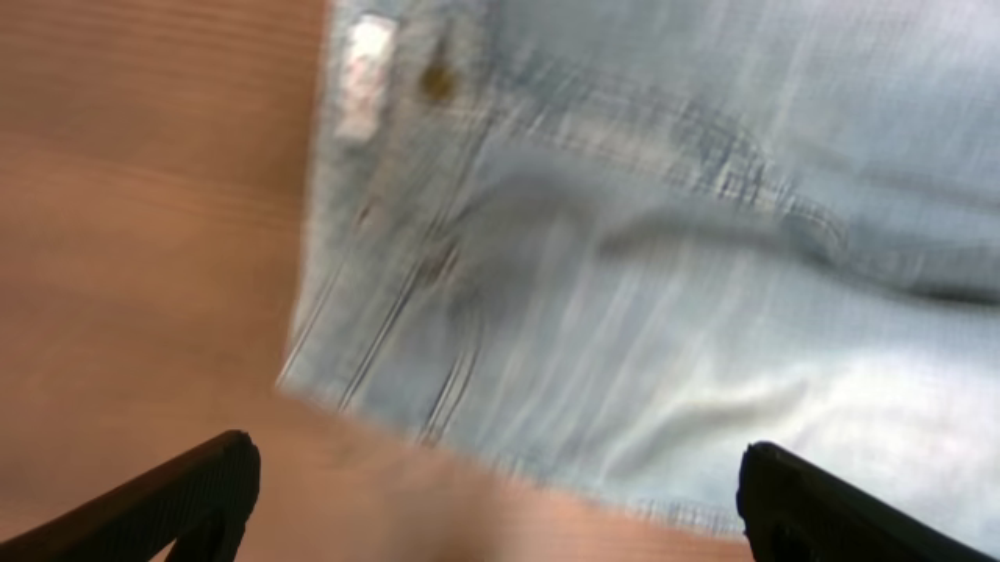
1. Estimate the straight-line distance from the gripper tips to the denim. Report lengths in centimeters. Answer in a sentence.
That's about 19.3cm.
